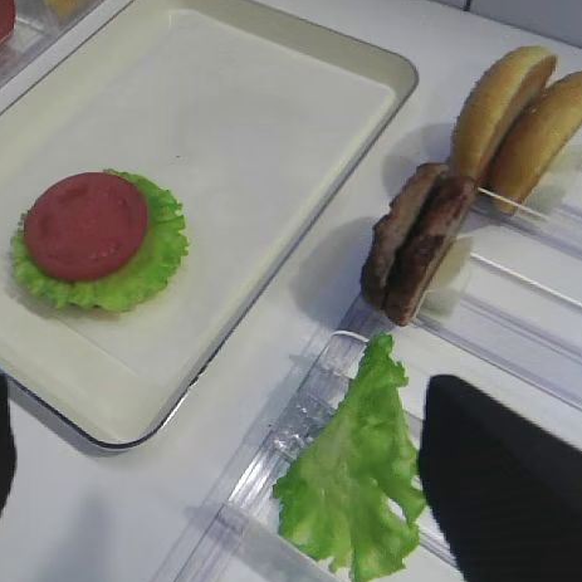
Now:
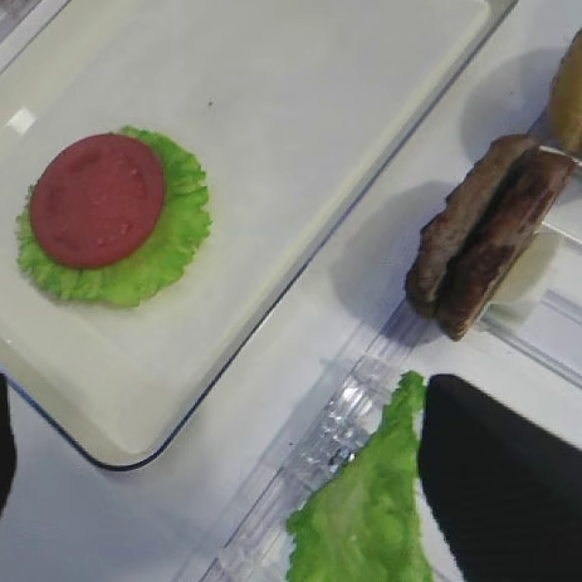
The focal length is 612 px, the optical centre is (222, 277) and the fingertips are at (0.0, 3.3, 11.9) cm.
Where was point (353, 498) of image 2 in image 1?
[341, 432]
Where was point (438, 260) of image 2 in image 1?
[388, 249]
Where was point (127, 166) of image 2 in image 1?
[113, 198]
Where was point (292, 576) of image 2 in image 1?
[286, 521]
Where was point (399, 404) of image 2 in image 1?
[372, 346]
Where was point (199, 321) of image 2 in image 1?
[180, 326]
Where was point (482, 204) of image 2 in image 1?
[417, 207]
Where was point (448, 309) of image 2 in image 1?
[396, 292]
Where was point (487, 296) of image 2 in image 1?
[427, 276]
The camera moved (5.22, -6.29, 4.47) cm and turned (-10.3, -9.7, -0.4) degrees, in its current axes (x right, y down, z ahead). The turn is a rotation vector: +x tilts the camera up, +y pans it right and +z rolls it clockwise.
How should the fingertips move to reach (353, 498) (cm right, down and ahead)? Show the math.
Same point in image 1: (341, 432)
Lens distortion: small
With the camera's turn undone = (341, 432) rotated by (10.3, 9.7, 0.4) degrees = (447, 324)
Shift in y = 324 − 498 = -174 px
Pixels from centre = 324 − 277 = 47 px
Depth = (focal length × move down − pixels from centre × move ahead) ÷ shift = (612 × (-6.29) − 47 × 4.47) ÷ (-174) = (-3849.48 − 210.09) ÷ (-174) = -4059.57 ÷ (-174) = 23.3 cm
Right of the camera = (x − centre x) × depth ÷ focal length = (353 − 222) × 23.3 ÷ 612 = 5.0 cm
Down from the camera = (y − centre y) × depth ÷ focal length = (498 − 277) × 23.3 ÷ 612 = 8.4 cm
Offset = (right, down, depth) − fingertips = (5.0, 8.4, 23.3) − (0.0, 3.3, 11.9) = (5.0, 5.1, 11.4) cm
Is that point where the fingertips would close? no
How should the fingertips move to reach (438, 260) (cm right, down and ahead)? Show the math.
Same point in image 1: (388, 249)
Lens distortion: small
With the camera's turn undone = (388, 249) rotated by (10.3, 9.7, 0.4) degrees = (513, 132)
Shift in y = 132 − 260 = -128 px
Pixels from centre = 132 − 277 = -145 px
Depth = (focal length × move down − pixels from centre × move ahead) ÷ shift = (612 × (-6.29) − (-145) × 4.47) ÷ (-128) = (-3849.48 − (-648.15)) ÷ (-128) = -3201.33 ÷ (-128) = 25.0 cm
Right of the camera = (x − centre x) × depth ÷ focal length = (438 − 222) × 25.0 ÷ 612 = 8.8 cm
Down from the camera = (y − centre y) × depth ÷ focal length = (260 − 277) × 25.0 ÷ 612 = -0.7 cm
Offset = (right, down, depth) − fingertips = (8.8, -0.7, 25.0) − (0.0, 3.3, 11.9) = (8.8, -4.0, 13.1) cm
Is that point where the fingertips would close? no
